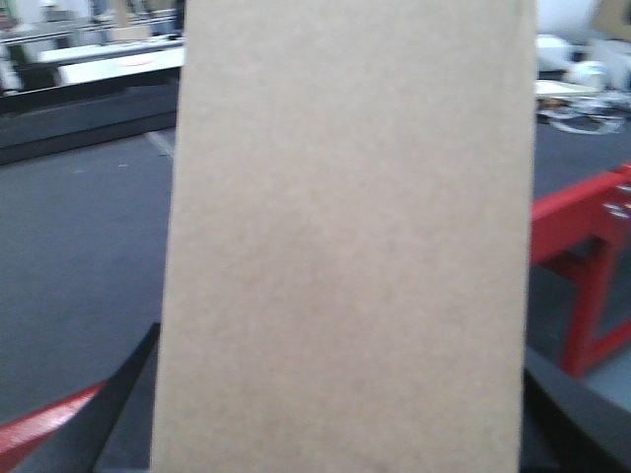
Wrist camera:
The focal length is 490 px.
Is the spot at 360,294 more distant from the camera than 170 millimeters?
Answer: Nope
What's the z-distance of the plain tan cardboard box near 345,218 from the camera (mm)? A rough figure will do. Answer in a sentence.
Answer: The plain tan cardboard box near 345,218 sits about 75 millimeters away.
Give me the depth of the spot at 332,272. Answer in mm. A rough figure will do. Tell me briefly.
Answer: About 75 millimeters from the camera.
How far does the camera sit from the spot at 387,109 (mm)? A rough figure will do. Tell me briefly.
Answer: Roughly 76 millimeters from the viewpoint.
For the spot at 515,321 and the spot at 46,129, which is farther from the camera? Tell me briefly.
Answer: the spot at 46,129
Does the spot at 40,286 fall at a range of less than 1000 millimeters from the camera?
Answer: Yep
